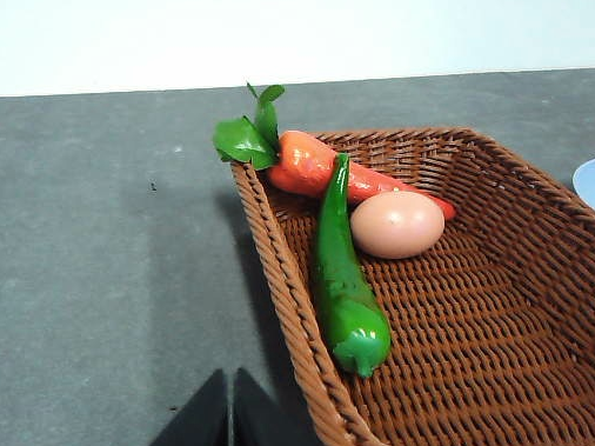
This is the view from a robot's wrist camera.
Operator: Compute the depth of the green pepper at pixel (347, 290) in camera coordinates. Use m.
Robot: approx. 0.278m
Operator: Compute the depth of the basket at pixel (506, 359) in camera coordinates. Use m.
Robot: approx. 0.282m
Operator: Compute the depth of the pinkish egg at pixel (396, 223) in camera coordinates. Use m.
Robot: approx. 0.336m
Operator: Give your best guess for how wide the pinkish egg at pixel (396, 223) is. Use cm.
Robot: approx. 5.9cm
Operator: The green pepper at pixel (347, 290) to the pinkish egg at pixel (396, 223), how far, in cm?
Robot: approx. 8.2cm
